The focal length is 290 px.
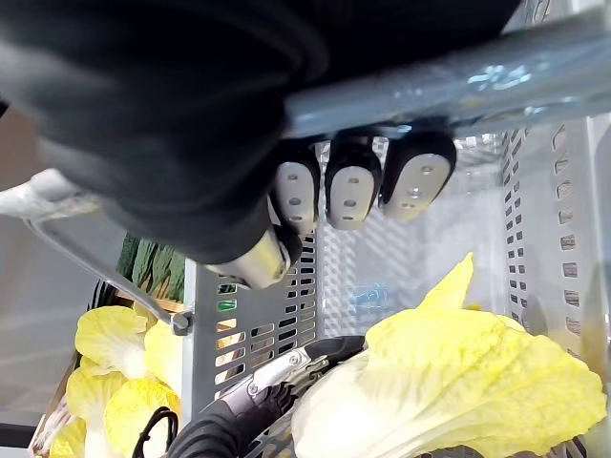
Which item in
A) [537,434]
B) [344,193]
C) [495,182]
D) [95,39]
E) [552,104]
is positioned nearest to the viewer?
[95,39]

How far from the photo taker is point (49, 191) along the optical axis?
3.81 inches

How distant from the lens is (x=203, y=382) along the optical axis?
21.4 centimetres

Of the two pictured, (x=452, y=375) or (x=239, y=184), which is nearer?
(x=239, y=184)

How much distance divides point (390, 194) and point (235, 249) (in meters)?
0.05

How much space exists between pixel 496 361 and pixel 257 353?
0.20m

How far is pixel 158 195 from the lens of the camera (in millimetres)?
59

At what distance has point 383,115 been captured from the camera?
67 mm

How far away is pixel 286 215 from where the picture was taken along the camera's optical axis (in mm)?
97

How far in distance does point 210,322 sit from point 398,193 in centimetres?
18.9

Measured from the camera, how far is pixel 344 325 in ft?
1.30

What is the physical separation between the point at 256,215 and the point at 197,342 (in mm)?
173

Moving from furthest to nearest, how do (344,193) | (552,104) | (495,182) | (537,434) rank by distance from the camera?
(495,182)
(537,434)
(344,193)
(552,104)

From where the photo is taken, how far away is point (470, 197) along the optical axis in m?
0.35

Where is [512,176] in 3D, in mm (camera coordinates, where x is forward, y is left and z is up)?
(285, -212, 63)

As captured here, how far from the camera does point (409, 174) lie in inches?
3.11

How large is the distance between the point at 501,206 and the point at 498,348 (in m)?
0.26

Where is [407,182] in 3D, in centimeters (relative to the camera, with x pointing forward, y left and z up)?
(8.3, -3.1, 1.7)

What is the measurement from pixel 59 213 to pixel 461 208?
0.38m

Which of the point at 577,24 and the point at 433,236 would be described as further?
the point at 433,236

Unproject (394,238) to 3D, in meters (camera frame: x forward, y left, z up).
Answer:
(0.385, -0.130, 0.003)

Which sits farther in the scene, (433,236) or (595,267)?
(433,236)

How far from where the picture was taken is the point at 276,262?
3.92 inches
